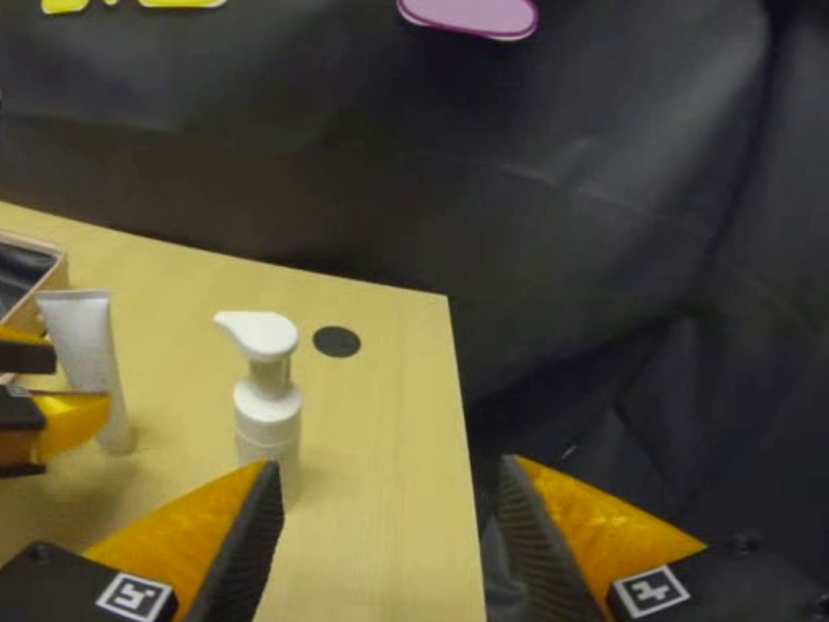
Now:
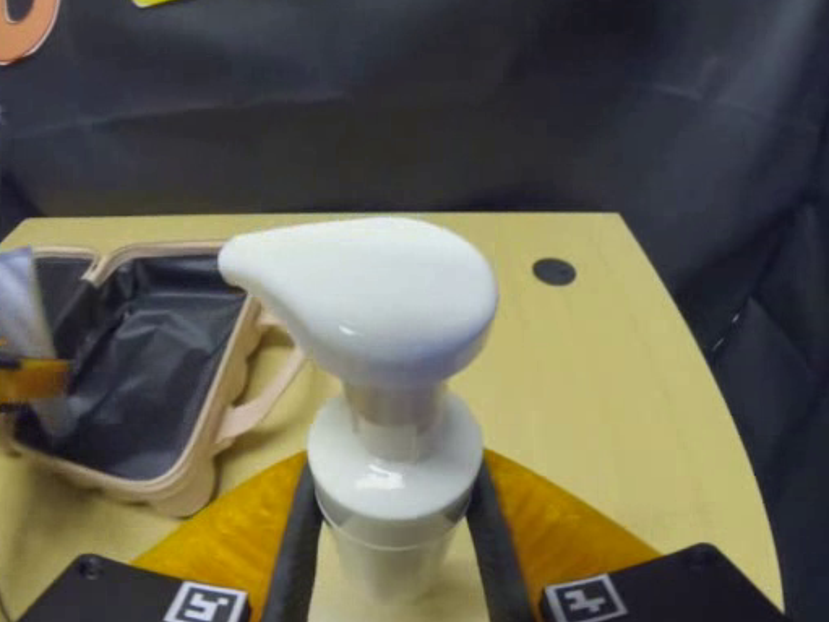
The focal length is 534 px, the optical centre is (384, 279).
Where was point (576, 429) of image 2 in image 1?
hidden
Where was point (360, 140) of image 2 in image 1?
[190, 178]
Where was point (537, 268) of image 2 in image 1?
[319, 335]
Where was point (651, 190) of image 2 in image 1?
[488, 277]
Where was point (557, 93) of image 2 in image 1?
[390, 157]
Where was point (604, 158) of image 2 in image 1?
[434, 235]
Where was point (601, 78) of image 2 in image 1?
[441, 148]
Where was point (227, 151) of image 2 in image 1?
[77, 168]
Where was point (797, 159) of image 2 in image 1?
[672, 263]
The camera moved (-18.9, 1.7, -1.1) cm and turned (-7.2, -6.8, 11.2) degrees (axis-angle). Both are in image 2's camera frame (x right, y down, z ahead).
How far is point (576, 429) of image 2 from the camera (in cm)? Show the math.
In image 1: hidden, so can't triangulate
Depth by eye: about 44.3 cm
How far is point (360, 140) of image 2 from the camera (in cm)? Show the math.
In image 1: (190, 178)
Lens distortion: too large to triangulate
Depth by eye: about 71.1 cm
